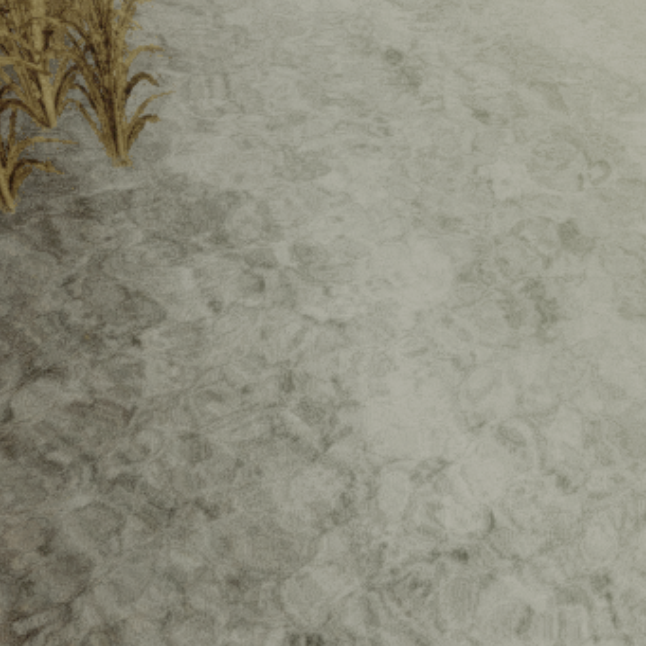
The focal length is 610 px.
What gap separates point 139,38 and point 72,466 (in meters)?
4.03

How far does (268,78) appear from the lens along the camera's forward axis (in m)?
5.87

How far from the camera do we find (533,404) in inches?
172

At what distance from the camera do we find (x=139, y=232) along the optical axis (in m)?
4.70

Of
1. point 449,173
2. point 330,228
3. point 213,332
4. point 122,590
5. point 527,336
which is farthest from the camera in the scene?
point 449,173

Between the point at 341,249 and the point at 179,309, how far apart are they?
4.40 feet

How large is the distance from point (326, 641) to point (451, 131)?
15.2ft

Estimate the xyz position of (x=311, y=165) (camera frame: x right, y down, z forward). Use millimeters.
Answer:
(-69, -1369, 5352)

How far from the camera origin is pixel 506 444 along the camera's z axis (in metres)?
4.17

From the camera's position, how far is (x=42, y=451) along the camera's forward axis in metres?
3.78

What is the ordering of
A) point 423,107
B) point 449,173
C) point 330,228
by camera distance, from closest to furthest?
1. point 330,228
2. point 449,173
3. point 423,107

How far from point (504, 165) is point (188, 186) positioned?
2975 mm

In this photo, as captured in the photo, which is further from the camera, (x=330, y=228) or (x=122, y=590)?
(x=330, y=228)

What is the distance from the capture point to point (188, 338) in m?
4.29

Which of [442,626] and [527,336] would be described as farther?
[527,336]

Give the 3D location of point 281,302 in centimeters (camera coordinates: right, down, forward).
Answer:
(-28, -15, 455)

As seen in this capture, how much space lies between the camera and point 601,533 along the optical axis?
3.89 meters

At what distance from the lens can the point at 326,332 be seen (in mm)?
4464

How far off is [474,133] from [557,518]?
385 centimetres

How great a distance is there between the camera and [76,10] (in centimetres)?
429

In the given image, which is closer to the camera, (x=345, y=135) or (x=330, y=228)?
(x=330, y=228)

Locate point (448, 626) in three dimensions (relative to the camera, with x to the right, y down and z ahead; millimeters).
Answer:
(744, 1780, 3486)

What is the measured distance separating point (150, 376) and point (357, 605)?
1916 millimetres
